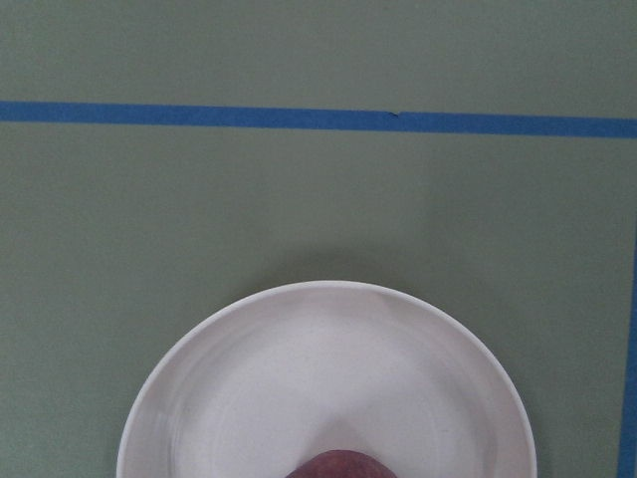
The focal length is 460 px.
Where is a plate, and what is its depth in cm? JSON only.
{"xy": [306, 368], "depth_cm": 23.2}
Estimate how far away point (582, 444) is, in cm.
24.6
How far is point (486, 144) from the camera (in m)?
0.232
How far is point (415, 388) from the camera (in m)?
0.232
